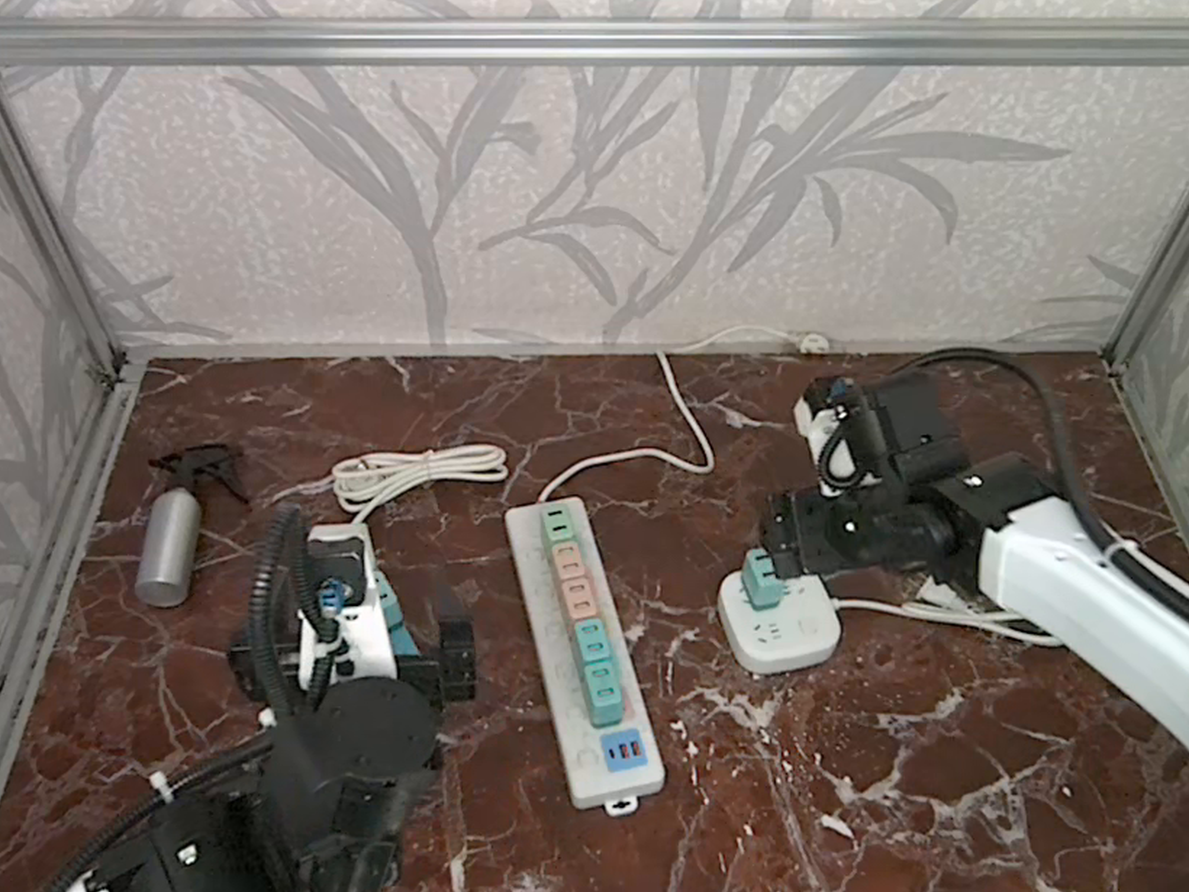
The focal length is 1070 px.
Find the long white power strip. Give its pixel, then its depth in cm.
(609, 769), 89.7 cm
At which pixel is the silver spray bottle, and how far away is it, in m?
(166, 564), 1.024 m
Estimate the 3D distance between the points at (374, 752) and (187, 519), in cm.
65.9
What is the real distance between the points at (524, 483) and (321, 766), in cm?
66.4
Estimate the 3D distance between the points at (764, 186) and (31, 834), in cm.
92.1
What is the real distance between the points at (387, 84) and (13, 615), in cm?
65.5
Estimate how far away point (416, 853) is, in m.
0.884
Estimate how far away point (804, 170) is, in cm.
111.2
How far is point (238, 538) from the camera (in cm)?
109.0
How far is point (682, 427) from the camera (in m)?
1.172
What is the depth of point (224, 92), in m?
1.029
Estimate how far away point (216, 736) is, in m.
0.949
